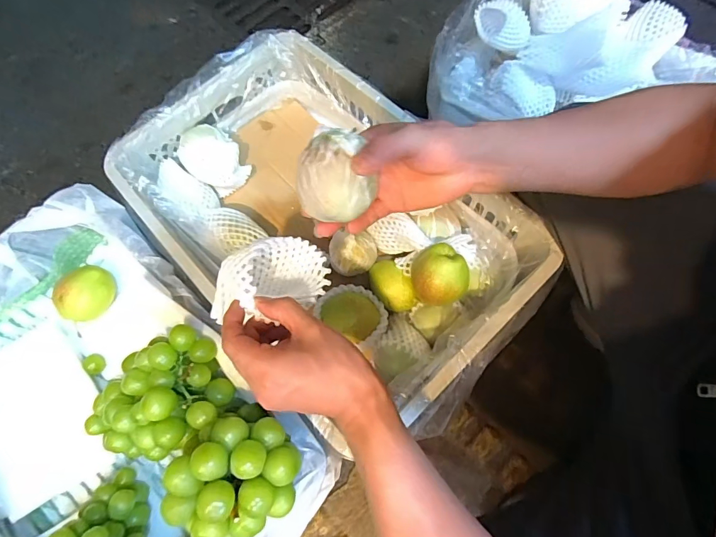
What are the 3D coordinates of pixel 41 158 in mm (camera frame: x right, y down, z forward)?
(-847, -294, 1070)

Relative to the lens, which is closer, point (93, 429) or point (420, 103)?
point (93, 429)

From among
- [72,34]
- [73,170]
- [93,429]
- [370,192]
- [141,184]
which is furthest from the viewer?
[72,34]

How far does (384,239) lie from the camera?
1.895ft

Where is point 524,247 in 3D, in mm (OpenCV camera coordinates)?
(219, -28, 525)

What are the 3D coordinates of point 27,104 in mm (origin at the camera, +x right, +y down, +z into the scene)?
(-982, -488, 1186)

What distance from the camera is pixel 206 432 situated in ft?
1.239

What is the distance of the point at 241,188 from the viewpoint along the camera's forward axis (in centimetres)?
65.7

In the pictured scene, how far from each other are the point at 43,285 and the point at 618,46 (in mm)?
886

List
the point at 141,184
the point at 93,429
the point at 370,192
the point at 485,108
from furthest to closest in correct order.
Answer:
the point at 485,108, the point at 141,184, the point at 93,429, the point at 370,192

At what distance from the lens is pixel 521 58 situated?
588mm

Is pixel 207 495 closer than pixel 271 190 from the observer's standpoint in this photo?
Yes

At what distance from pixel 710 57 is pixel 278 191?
0.721 metres

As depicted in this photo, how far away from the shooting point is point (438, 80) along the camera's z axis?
637 mm

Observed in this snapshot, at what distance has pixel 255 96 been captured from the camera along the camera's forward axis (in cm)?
68.1

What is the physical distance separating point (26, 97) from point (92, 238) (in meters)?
0.968

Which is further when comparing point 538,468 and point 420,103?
point 420,103

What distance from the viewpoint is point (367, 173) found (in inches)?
12.15

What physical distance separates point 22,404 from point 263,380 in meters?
0.454

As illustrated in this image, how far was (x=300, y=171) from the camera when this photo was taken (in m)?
0.326

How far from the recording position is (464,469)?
25.90 inches

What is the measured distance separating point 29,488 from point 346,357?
46.5 centimetres

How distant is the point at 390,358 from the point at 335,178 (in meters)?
0.284
